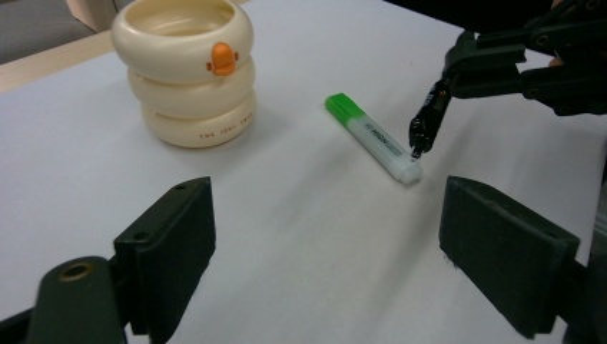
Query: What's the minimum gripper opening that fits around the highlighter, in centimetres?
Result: 2.4cm
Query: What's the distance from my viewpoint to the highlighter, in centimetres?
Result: 28.0cm
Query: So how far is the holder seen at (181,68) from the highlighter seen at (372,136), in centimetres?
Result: 16.6cm
